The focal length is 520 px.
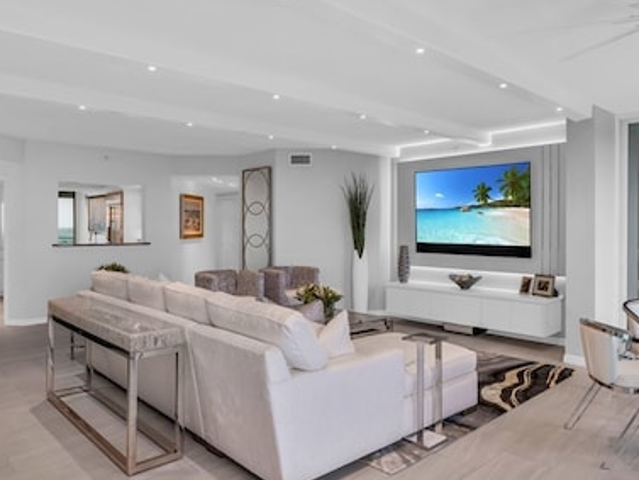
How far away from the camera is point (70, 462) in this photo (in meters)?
3.26

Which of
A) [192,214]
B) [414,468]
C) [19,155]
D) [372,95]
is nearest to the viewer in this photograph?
[414,468]

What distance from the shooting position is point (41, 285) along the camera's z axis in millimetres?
8003

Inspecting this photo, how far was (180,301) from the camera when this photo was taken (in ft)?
12.2

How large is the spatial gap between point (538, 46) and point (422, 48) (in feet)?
3.23

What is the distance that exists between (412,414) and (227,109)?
3.81 m

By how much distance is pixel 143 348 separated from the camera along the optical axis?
3.09 meters

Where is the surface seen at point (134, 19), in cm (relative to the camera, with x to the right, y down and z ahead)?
(-113, -138, 337)

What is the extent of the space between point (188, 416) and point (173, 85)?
9.27 ft

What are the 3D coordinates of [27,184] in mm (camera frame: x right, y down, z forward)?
(-4071, -800, 7863)

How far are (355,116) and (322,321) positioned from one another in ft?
7.24

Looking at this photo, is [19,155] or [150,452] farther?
[19,155]

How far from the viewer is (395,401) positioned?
3.18m

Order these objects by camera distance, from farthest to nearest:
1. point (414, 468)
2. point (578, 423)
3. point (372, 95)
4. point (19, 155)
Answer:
point (19, 155)
point (372, 95)
point (578, 423)
point (414, 468)

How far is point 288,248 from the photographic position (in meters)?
8.01

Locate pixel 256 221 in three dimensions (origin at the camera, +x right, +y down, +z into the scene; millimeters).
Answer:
(-961, -304, 8438)

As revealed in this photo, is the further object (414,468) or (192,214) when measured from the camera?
(192,214)

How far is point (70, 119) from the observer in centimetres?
634

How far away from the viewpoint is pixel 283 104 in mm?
5273

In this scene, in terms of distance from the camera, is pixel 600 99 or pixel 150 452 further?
pixel 600 99

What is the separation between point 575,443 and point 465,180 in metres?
4.28

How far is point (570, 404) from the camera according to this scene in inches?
153

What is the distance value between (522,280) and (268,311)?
13.8 ft
